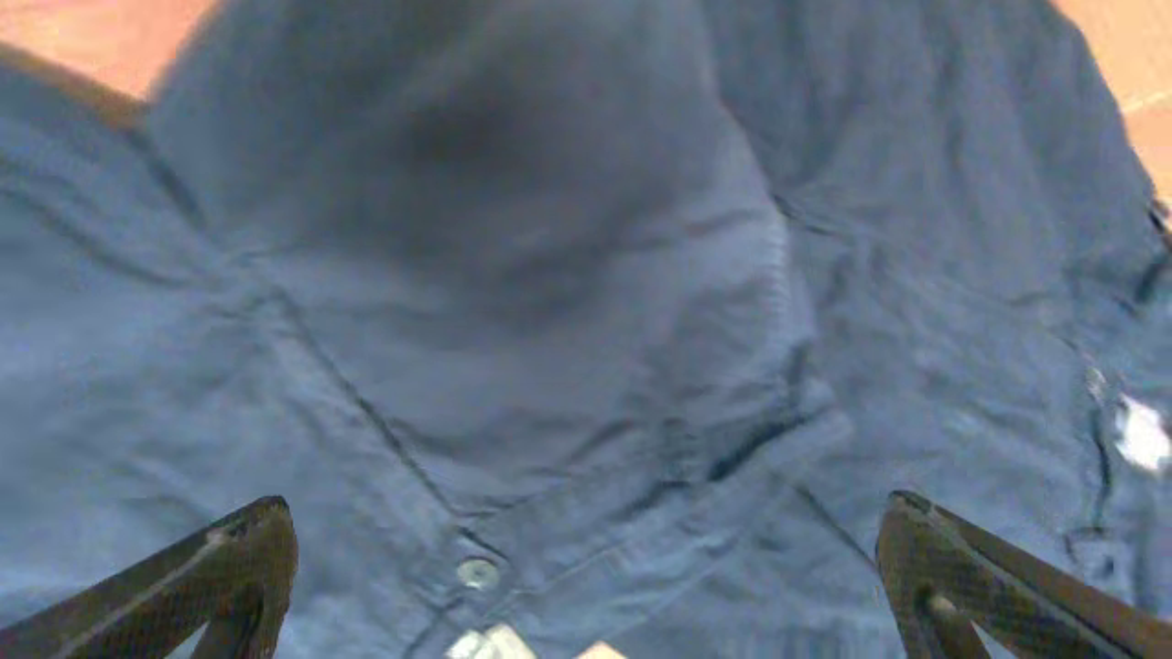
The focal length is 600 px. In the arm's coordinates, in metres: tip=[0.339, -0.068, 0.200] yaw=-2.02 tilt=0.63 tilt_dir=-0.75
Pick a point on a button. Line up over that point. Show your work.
Button: at (478, 575)
Where the gripper would land: (495, 465)
Offset right in the image ≈ -0.007 m
Offset up in the image ≈ -0.053 m
Image right, in the arm's axes = (cos(yaw), sin(yaw)) = (cos(-2.02), sin(-2.02)) = (-0.434, -0.901)
Image up, in the arm's axes = (-sin(yaw), cos(yaw)) = (0.901, -0.434)
Move = offset right · image right + offset up · image up = -0.007 · (-0.434, -0.901) + (-0.053) · (0.901, -0.434) = (-0.045, 0.029) m
Goal = tip + move = (0.339, -0.068) + (-0.045, 0.029) = (0.294, -0.039) m
Length of the move = √((-0.045)² + 0.029²) = 0.054 m
Lined up to begin with (within 0.02 m)? 0.054 ≥ 0.02, so no
